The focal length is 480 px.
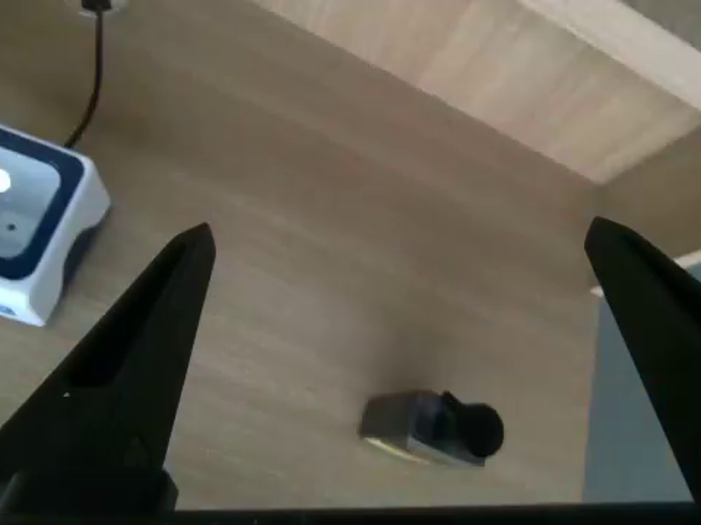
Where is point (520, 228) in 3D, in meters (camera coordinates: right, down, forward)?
(0.191, -0.039, 0.530)

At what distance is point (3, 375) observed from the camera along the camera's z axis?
0.33m

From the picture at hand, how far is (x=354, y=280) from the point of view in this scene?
1.448 feet

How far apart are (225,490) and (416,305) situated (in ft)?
0.74

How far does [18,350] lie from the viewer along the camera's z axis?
338mm

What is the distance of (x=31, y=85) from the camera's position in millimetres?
397

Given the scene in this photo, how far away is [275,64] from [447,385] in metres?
0.36

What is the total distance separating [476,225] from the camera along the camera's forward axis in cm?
51.0

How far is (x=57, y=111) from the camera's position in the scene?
1.307 ft

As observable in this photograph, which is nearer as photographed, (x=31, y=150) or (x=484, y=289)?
(x=31, y=150)

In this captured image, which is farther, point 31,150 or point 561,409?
point 561,409

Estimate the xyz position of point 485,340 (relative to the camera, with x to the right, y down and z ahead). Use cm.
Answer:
(13.4, 7.7, 47.0)

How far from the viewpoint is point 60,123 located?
0.40 m

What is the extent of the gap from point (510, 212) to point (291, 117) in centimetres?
26.0

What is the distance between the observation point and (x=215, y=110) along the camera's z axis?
0.45 metres

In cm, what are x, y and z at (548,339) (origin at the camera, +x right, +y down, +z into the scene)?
(20.8, 8.0, 49.5)

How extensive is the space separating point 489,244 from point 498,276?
0.04m

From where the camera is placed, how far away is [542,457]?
1.475 feet

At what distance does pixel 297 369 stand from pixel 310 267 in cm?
9.1

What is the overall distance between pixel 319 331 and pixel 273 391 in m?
0.06
